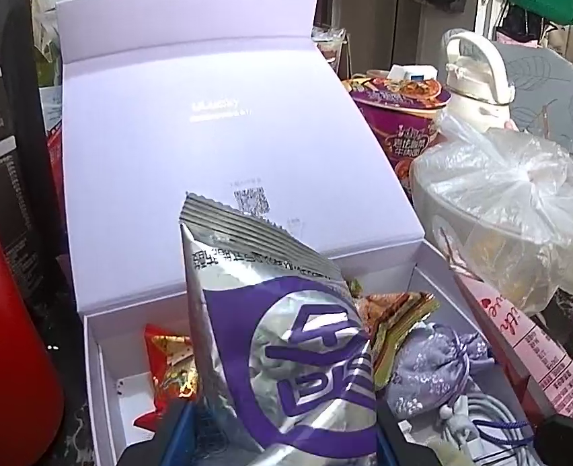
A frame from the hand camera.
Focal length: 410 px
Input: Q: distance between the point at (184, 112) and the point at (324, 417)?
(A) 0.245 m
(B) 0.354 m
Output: (A) 0.245 m
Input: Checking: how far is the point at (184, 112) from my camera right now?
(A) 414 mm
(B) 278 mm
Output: (B) 278 mm
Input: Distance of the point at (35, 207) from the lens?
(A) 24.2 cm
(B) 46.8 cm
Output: (A) 24.2 cm
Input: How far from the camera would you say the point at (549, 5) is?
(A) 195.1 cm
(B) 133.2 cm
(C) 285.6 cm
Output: (B) 133.2 cm
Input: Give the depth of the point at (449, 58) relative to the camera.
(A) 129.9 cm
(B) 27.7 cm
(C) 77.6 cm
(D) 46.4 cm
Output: (D) 46.4 cm
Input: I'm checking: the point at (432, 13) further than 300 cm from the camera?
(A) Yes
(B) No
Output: (B) No
